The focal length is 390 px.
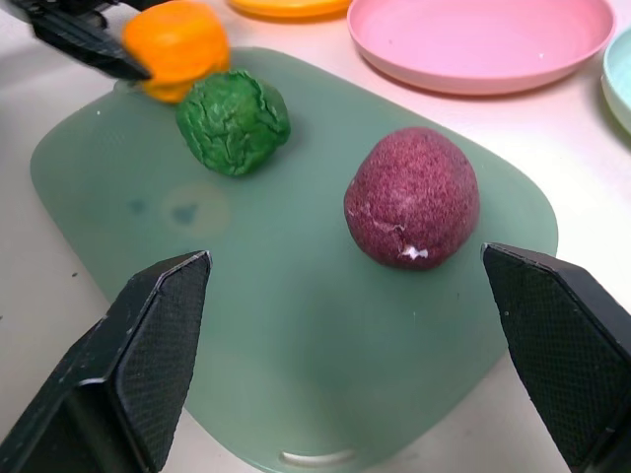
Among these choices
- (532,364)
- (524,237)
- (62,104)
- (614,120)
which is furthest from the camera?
(62,104)

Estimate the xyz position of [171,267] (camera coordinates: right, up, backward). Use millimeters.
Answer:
(-29, -6, -79)

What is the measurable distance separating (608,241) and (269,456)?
0.183 meters

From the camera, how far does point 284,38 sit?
1.156 feet

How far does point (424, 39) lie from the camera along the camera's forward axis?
12.52 inches

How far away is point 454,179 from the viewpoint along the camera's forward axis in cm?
15.2

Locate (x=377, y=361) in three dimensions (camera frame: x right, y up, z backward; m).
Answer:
(0.027, -0.051, -0.159)

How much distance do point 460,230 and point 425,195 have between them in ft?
0.070

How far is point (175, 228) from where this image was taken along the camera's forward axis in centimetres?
21.6

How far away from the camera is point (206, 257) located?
0.319 ft

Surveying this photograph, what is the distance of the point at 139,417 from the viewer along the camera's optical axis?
6.0 centimetres

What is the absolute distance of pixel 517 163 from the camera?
0.735 ft

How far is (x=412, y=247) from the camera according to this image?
0.504 feet

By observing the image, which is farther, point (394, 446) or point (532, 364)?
point (394, 446)

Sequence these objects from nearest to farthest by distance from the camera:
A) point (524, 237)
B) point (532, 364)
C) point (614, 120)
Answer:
point (532, 364)
point (524, 237)
point (614, 120)

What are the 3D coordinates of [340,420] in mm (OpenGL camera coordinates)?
(11, -70, -147)

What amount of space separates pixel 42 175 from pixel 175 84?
106mm

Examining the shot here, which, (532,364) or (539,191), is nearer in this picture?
(532,364)

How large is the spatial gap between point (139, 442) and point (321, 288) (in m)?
0.127

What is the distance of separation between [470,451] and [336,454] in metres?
0.048

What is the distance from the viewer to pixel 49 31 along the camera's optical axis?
0.233 meters

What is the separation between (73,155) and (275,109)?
0.153 m

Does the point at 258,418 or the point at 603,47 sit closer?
the point at 258,418
